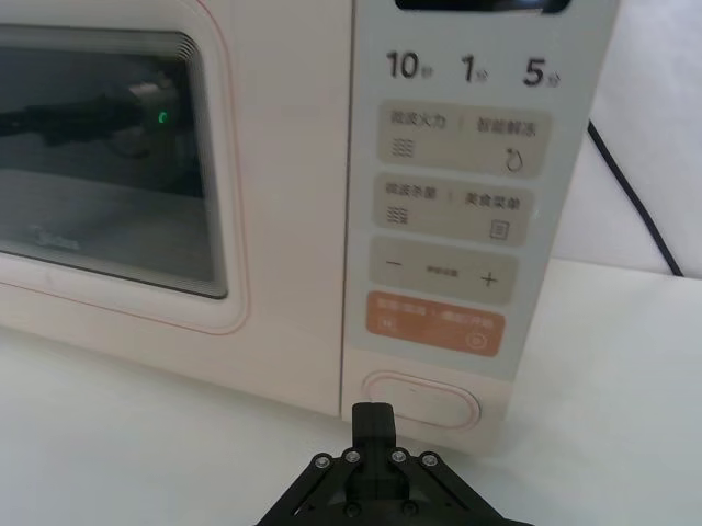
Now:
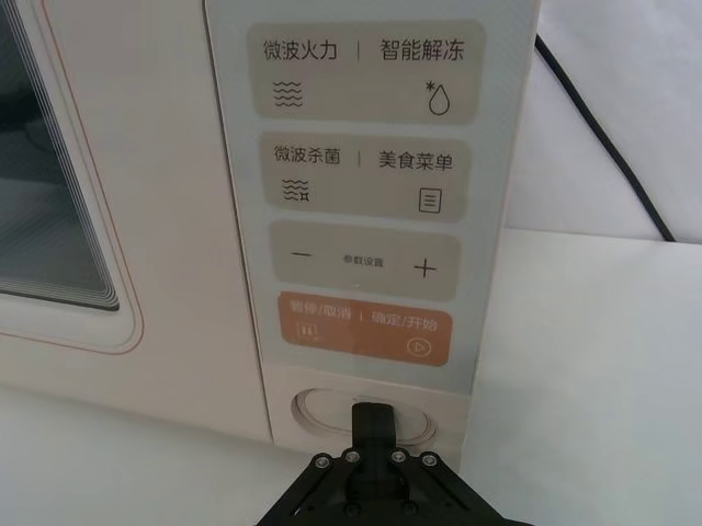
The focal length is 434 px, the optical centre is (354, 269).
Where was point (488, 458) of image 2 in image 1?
[515, 445]
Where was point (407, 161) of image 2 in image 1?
[486, 201]
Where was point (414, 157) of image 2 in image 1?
[491, 198]
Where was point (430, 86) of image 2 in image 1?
[509, 151]
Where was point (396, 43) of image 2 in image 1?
[489, 121]
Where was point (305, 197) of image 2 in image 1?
[404, 221]
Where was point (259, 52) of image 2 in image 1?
[387, 117]
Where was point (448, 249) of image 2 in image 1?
[508, 266]
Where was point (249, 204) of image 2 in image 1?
[358, 222]
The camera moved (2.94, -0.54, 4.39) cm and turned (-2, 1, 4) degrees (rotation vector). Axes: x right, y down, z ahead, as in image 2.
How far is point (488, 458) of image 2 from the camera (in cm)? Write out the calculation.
In image 1: (515, 445)
Lens distortion: small
Corrected for the turn = (515, 445) rotated by (2, -1, -4) degrees = (516, 415)
Disparity in y = 415 − 458 = -43 px
Pixels from centre = 415 − 269 = 146 px
Depth = (focal length × move down − pixels from centre × move ahead) / disparity = (434 × (-0.54) − 146 × 4.39) / (-43) = (-234.36 − 640.94) / (-43) = -875.3 / (-43) = 20.4 cm
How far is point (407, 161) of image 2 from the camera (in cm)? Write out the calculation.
In image 1: (486, 201)
Lens distortion: small
Corrected for the turn = (486, 201) rotated by (2, -1, -4) degrees = (473, 177)
Disparity in x = 473 − 407 = 66 px
Pixels from centre = 473 − 354 = 119 px
Depth = (focal length × move right − pixels from centre × move ahead) / disparity = (434 × 2.94 − 119 × 4.39) / 66 = (1275.96 − 522.41) / 66 = 753.55 / 66 = 11.4 cm
